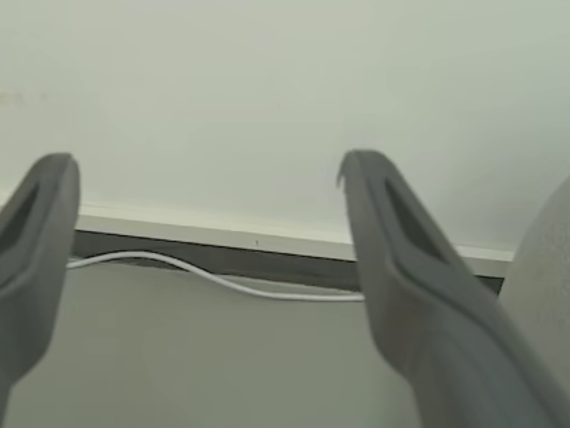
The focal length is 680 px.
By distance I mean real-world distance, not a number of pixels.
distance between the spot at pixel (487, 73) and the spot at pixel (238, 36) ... 7 inches
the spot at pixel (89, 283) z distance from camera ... 25 inches
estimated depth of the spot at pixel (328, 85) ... 21 inches
